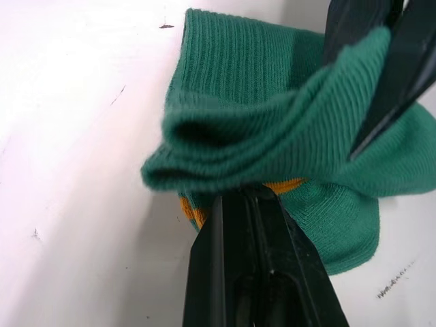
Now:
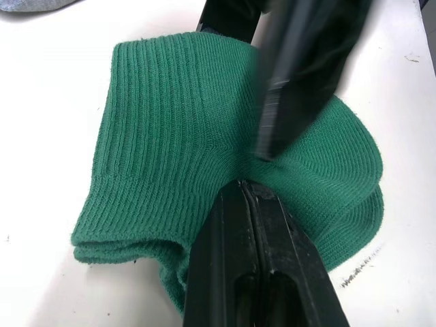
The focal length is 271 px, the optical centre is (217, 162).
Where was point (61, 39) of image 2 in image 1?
[74, 19]
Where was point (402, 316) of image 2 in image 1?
out of view
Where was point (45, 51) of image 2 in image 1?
[58, 32]
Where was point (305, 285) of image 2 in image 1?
on the gripper
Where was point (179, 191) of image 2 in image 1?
hidden
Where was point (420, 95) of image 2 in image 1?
out of view
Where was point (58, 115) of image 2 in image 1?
[80, 110]
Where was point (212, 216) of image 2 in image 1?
on the gripper
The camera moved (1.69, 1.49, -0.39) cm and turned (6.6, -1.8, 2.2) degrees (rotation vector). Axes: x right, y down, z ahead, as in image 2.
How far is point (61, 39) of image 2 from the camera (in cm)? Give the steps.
Match in image 1: (74, 19)
Lens distortion: small
With the camera's turn undone = (74, 19) rotated by (-6.6, 1.8, -2.2) degrees = (87, 64)
Shift in x = 87 - 61 = 26 px
Pixels from centre = 87 - 217 = -130 px
Depth = (focal length * move right - pixels from centre * move ahead) / shift = (271 * 1.69 - (-130) * (-0.39)) / 26 = (457.99 - 50.7) / 26 = 407.29 / 26 = 15.7 cm
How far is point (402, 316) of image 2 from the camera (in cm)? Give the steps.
Match in image 1: out of view, so can't triangulate
Depth: about 8.2 cm
